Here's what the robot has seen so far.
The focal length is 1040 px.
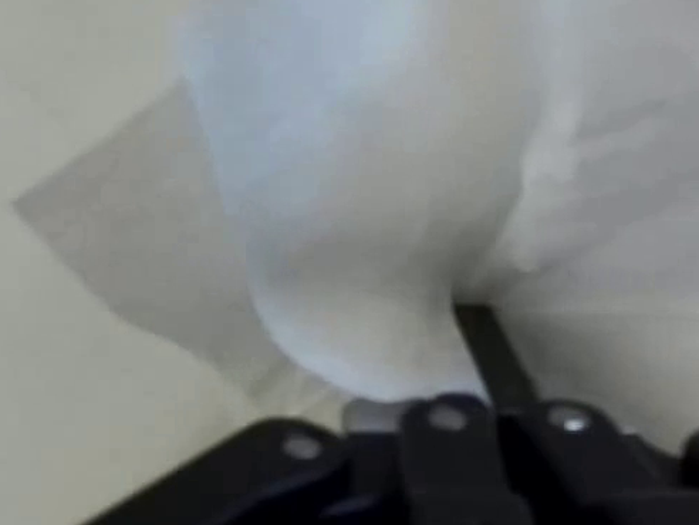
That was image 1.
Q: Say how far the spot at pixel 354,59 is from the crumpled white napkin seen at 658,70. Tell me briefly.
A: Best guess: 4.6 cm.
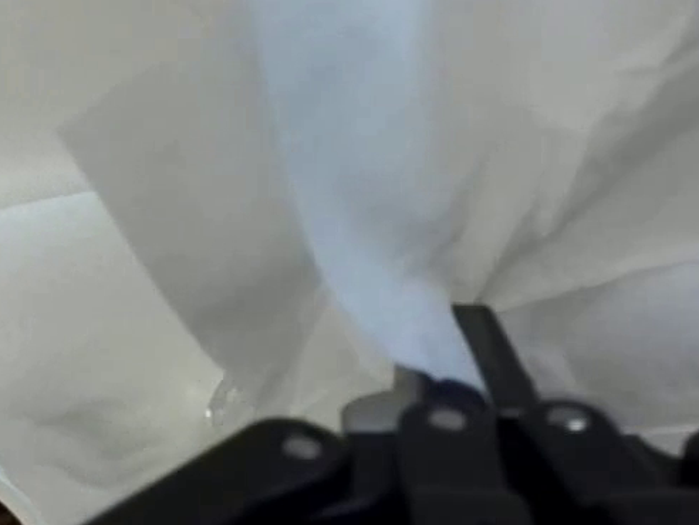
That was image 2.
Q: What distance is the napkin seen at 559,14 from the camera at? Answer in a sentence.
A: I'd estimate 16.0 cm.
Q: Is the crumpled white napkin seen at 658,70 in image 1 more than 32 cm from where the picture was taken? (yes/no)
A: no
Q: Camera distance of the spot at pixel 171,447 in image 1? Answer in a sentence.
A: The spot at pixel 171,447 in image 1 sits about 19.0 cm away.
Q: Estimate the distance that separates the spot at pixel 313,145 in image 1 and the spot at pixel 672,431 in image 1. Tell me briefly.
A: Around 7.4 cm.
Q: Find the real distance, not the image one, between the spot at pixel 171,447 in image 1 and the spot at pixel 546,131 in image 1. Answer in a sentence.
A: That's roughly 8.7 cm.
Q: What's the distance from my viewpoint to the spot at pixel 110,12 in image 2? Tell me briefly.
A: 33.8 cm from the camera.
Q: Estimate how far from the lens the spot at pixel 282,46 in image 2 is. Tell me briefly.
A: 16.1 cm or so.
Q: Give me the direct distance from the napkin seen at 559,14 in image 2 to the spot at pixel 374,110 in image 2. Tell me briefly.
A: Around 3.1 cm.
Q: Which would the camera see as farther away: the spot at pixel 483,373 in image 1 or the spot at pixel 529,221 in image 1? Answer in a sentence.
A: It's the spot at pixel 529,221 in image 1.
